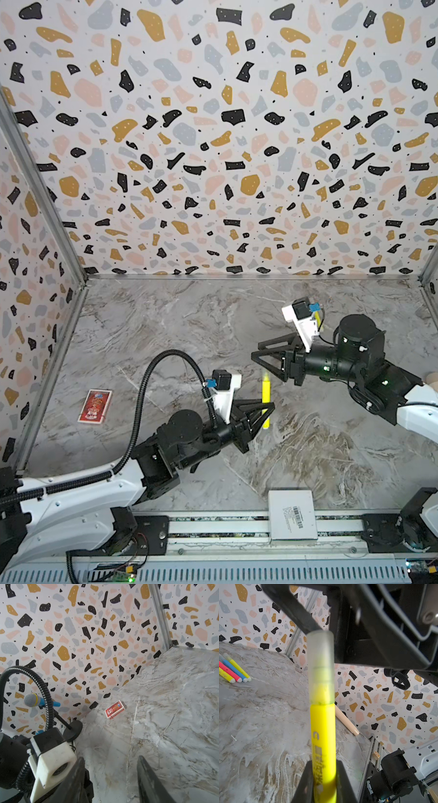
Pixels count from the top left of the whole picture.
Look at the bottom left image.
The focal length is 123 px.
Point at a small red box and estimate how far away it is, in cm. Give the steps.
Location: (115, 709)
Opposite edges: (106, 716), (123, 704)
Apparent span = sqrt((123 - 106)^2 + (716 - 704)^2) = 21 px
Physical span: about 9.2 cm
Depth = focal length * physical span / apparent span = 123 * 9.2 / 21 = 53.9 cm
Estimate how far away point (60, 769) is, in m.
0.130
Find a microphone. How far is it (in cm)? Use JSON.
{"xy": [33, 700], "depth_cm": 46.8}
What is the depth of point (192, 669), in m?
0.517
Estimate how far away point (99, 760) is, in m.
0.447
